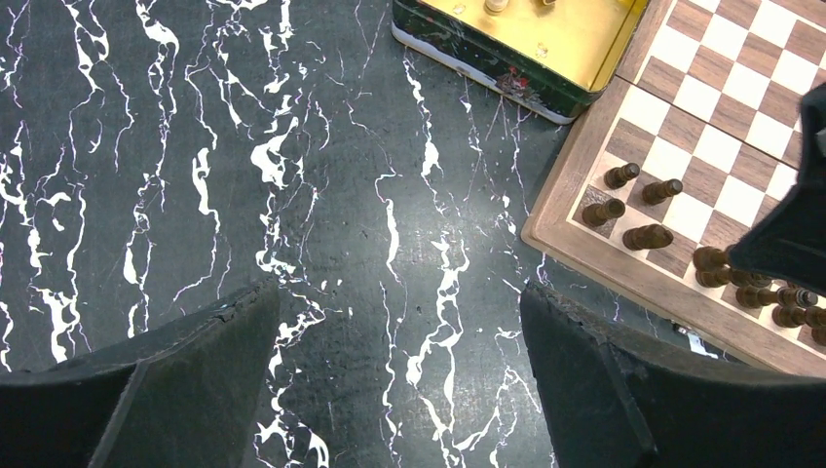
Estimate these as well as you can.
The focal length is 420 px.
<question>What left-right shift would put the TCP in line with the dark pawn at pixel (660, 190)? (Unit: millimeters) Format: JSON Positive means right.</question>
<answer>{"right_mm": 182}</answer>
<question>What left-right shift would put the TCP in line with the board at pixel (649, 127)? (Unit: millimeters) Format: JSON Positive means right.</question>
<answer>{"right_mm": 187}</answer>
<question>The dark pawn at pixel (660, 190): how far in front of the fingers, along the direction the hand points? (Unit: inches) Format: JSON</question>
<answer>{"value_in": 5.2}</answer>
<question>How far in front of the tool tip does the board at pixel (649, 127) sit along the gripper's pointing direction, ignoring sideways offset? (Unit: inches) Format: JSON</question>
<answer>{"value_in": 7.3}</answer>
